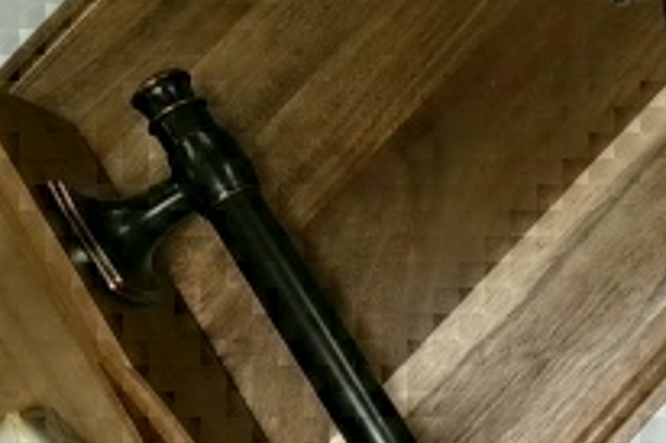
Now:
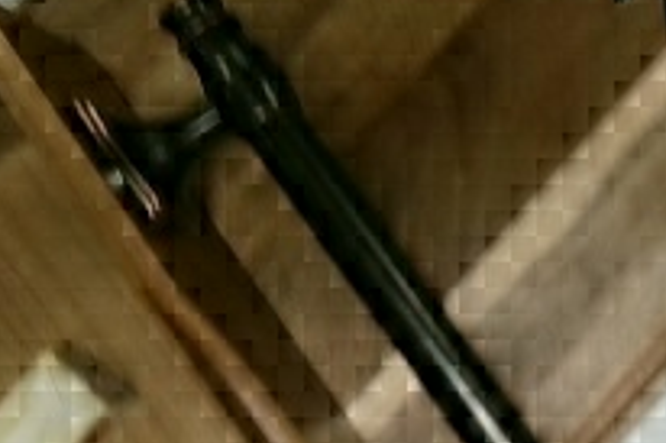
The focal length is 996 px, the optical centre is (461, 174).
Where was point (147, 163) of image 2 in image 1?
[112, 240]
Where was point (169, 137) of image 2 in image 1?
[135, 214]
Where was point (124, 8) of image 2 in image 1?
[103, 79]
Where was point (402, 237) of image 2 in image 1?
[356, 309]
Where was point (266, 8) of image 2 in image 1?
[238, 85]
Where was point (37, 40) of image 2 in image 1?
[11, 118]
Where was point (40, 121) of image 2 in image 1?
[13, 198]
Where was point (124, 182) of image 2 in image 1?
[89, 260]
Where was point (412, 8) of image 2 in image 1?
[375, 90]
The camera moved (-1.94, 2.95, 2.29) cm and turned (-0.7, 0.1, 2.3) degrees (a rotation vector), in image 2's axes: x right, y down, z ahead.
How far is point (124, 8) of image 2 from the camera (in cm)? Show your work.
Match in image 1: (103, 79)
Lens distortion: small
Without the rotation = (103, 79) rotated by (0.7, -0.1, -2.3) degrees = (97, 81)
Parallax in y = 81 − 8 = 73 px
Pixels from centre = 81 − 174 = -93 px
Depth = (focal length × move down − pixels from centre × move ahead) / parallax = (996 × 2.95 − (-93) × 2.29) / 73 = (2938.2 − (-212.97)) / 73 = 3151.17 / 73 = 43.2 cm
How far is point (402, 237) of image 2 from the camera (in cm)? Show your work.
Match in image 1: (356, 309)
Lens distortion: small
Without the rotation = (356, 309) rotated by (0.7, -0.1, -2.3) degrees = (360, 301)
Parallax in y = 301 − 237 = 64 px
Pixels from centre = 301 − 174 = 127 px
Depth = (focal length × move down − pixels from centre × move ahead) / parallax = (996 × 2.95 − 127 × 2.29) / 64 = (2938.2 − 290.83) / 64 = 2647.37 / 64 = 41.4 cm
